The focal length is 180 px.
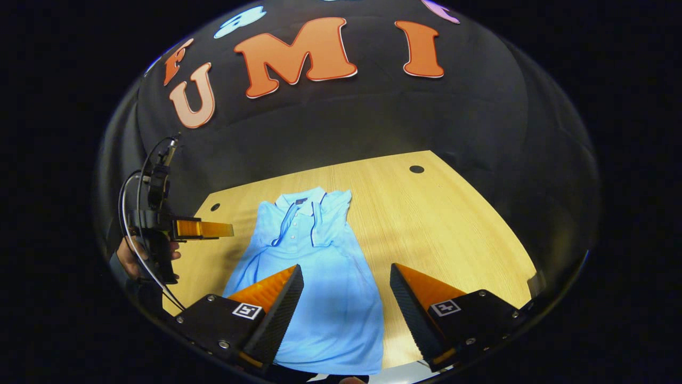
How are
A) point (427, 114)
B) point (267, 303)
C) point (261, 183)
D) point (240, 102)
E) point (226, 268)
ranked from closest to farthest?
point (267, 303), point (226, 268), point (240, 102), point (427, 114), point (261, 183)

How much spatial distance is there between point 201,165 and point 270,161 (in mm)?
362

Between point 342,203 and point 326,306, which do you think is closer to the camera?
point 326,306

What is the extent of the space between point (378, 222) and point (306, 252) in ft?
0.59

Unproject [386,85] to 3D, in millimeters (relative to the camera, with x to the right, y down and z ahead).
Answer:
(133, -385, 404)

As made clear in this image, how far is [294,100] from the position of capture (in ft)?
1.41

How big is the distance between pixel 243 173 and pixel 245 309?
706mm

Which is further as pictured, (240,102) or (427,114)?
(427,114)

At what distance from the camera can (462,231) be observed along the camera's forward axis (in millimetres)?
309

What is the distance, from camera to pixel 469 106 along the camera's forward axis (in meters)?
0.42

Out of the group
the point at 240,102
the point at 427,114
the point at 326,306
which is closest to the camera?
the point at 326,306

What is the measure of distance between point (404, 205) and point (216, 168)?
2.474 ft

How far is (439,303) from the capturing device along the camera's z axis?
65mm

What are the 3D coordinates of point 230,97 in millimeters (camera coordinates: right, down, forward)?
(-373, -373, 383)

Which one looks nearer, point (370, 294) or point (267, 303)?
point (267, 303)

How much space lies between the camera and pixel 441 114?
47.5 centimetres

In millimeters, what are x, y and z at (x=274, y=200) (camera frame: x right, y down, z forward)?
(-227, 14, 539)

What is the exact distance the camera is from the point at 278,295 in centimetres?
9.0

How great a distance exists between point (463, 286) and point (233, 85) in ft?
2.75

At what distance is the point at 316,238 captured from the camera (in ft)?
1.16

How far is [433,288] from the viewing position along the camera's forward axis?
0.09 meters

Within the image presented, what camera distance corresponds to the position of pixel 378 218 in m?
0.40

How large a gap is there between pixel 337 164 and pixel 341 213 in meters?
0.31
